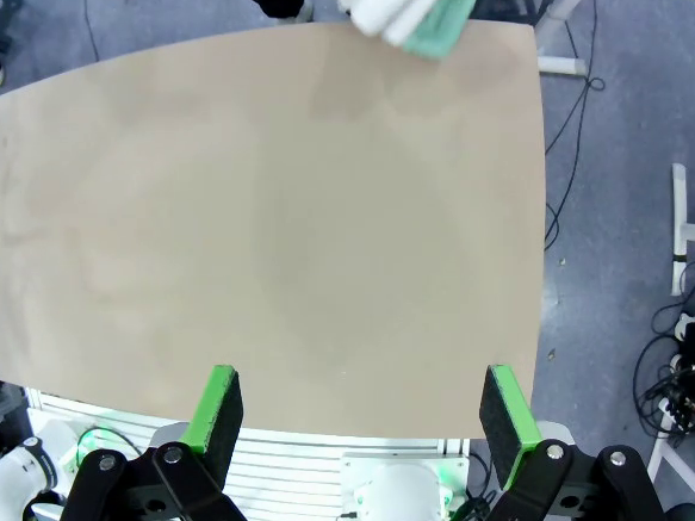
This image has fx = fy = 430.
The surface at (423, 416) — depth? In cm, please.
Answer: 59.6 cm
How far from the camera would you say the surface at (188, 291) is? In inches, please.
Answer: 24.2 in
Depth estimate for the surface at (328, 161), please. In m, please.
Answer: 0.568 m
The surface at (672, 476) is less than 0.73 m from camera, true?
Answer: no
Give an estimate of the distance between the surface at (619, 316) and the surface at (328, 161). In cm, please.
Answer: 136.3 cm
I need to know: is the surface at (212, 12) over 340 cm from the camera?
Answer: no
